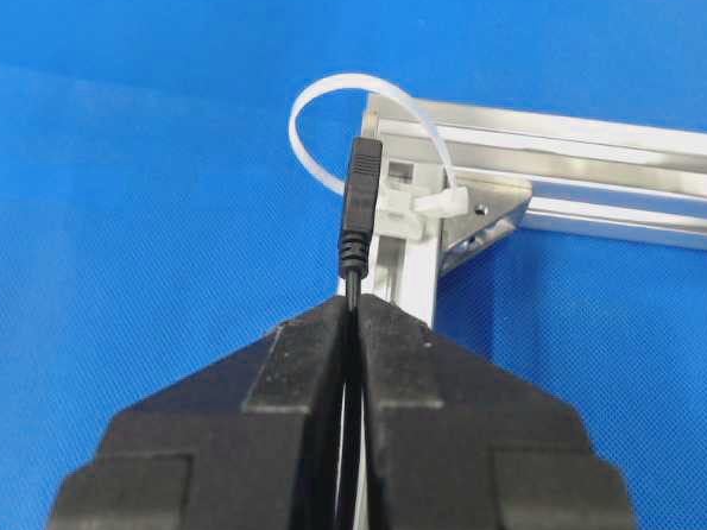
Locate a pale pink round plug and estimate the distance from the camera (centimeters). I'd need a view that shows the pale pink round plug, and this one doesn't.
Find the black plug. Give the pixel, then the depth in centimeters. (361,202), 16 cm
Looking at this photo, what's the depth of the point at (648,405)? The camera is 24 cm from the point at (648,405).
